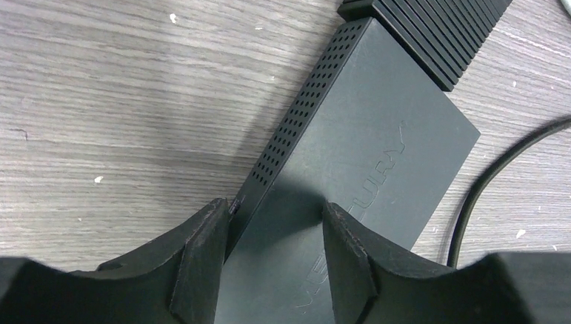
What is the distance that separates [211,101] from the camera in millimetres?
142

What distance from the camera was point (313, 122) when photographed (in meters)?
0.137

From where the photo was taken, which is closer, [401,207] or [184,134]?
[184,134]

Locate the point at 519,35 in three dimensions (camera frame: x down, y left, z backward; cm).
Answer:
(-8.3, -15.5, -21.4)

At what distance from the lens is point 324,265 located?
157 millimetres

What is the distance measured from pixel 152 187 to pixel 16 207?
5.0 centimetres

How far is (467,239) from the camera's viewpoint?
0.796 feet

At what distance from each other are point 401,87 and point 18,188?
16.6cm

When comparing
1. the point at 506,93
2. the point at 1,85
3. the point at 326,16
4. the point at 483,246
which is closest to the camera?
the point at 1,85

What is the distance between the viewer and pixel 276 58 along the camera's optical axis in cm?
15.0

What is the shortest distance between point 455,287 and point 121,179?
130mm

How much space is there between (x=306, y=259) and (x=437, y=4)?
0.131 m

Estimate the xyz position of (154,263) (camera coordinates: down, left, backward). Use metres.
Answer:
(0.024, 0.031, -0.075)

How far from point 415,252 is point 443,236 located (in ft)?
0.086

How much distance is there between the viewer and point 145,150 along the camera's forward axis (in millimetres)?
135

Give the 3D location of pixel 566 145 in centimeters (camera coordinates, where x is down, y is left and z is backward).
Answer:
(-1.3, -23.4, -26.8)

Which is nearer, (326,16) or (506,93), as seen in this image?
(326,16)

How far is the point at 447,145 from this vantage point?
17.4 centimetres

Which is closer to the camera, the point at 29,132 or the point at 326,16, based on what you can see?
the point at 29,132

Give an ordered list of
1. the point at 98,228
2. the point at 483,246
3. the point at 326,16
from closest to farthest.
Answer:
1. the point at 98,228
2. the point at 326,16
3. the point at 483,246

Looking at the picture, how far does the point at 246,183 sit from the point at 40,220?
0.085 m

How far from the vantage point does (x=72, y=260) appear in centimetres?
13.3

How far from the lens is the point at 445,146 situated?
173 millimetres
